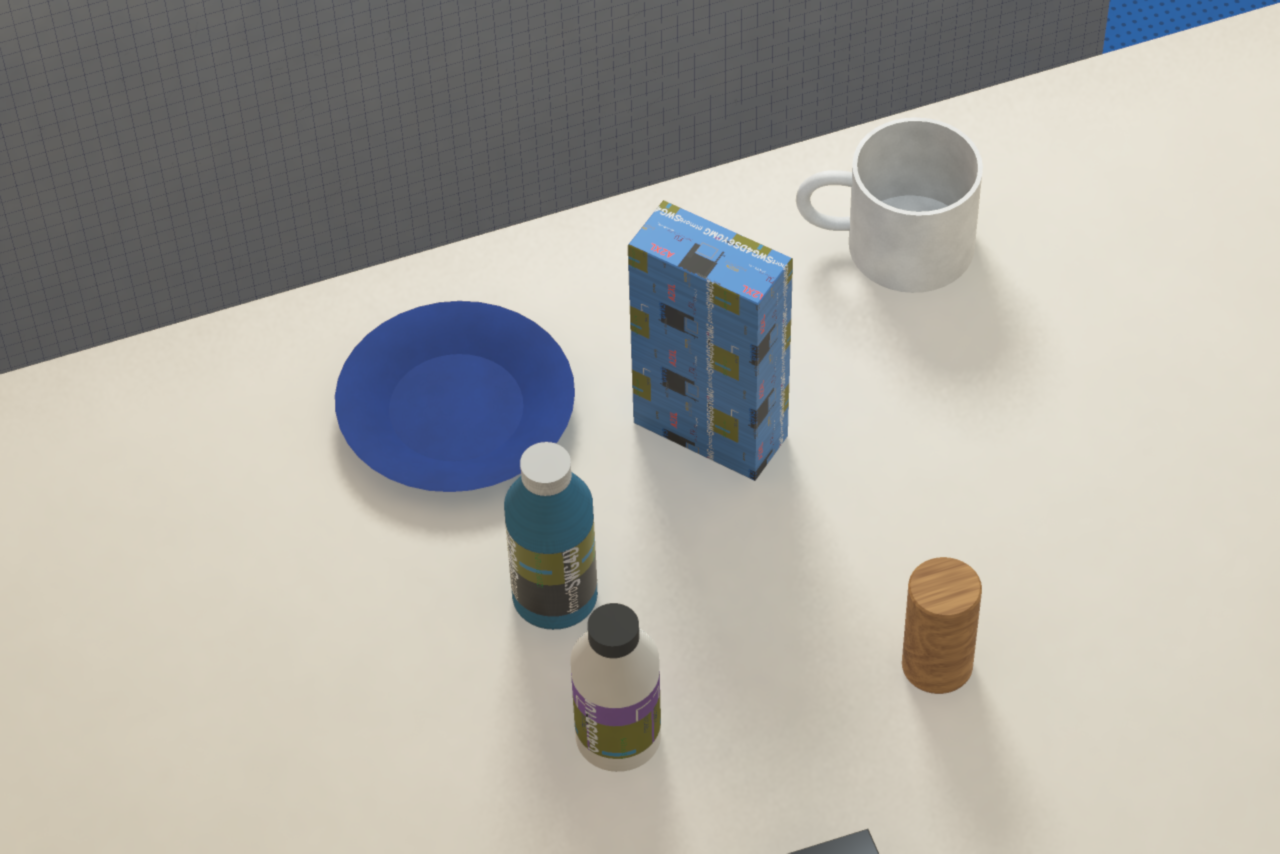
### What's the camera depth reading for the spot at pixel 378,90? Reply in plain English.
The range from the camera to the spot at pixel 378,90 is 2.45 m.

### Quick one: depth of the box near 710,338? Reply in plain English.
In this image, the depth of the box near 710,338 is roughly 1.99 m.

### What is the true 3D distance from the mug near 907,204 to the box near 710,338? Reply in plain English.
Going straight from the mug near 907,204 to the box near 710,338 covers 0.28 m.

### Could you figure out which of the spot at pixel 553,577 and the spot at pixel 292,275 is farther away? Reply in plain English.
Between the spot at pixel 553,577 and the spot at pixel 292,275, the greater distance from the camera belongs to the spot at pixel 292,275.

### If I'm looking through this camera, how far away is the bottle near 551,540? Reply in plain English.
From where the picture was taken, the bottle near 551,540 is about 1.94 m away.

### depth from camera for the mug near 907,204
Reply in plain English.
The distance between the lens and the mug near 907,204 is 2.22 m.

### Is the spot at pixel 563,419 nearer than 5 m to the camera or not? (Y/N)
Y

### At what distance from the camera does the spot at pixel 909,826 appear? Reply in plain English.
Measured from the camera, the spot at pixel 909,826 is 1.93 m away.

